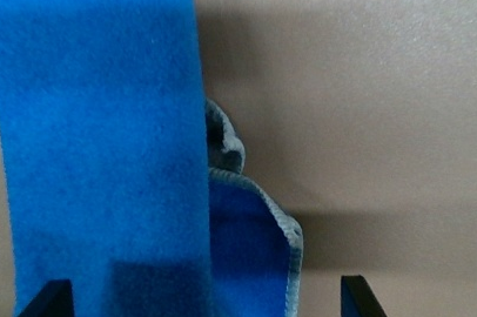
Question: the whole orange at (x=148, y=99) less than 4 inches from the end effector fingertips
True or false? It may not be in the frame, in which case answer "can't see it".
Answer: can't see it

